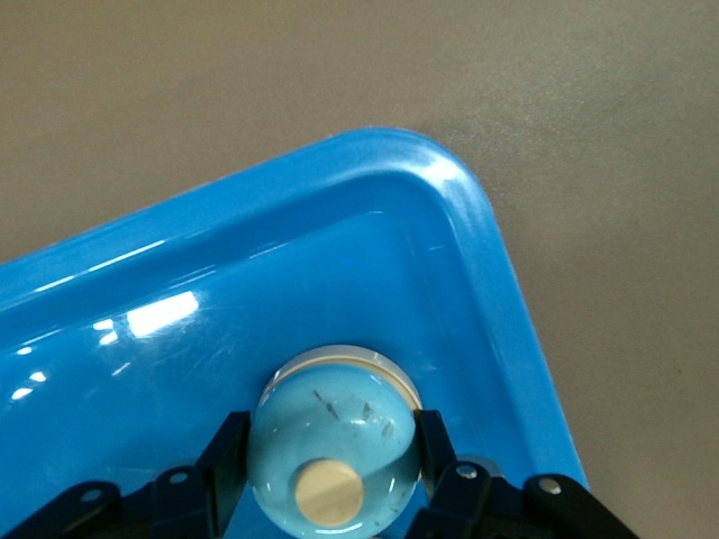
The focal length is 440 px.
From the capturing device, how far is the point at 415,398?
152mm

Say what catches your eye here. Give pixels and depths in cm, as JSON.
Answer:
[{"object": "pale-blue domed bell", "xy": [334, 429], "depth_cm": 12.8}]

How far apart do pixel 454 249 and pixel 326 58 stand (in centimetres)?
8.8

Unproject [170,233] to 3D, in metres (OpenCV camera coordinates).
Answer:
(-0.059, -0.012, 0.133)

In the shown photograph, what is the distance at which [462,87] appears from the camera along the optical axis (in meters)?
0.162

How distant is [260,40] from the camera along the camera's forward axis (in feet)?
0.529

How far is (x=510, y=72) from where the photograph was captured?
0.162 metres

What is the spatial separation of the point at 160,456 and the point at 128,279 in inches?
2.90

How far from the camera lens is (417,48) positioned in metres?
0.161

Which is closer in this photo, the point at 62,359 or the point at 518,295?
the point at 518,295

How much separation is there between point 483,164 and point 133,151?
13.3cm

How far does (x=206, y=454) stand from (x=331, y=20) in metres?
0.154

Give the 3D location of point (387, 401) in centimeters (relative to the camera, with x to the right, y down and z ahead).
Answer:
(0.8, 4.1, 13.5)

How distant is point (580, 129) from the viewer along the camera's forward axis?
0.535 ft

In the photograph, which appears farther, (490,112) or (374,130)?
(490,112)

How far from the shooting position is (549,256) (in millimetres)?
166

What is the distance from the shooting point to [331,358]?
0.489 ft
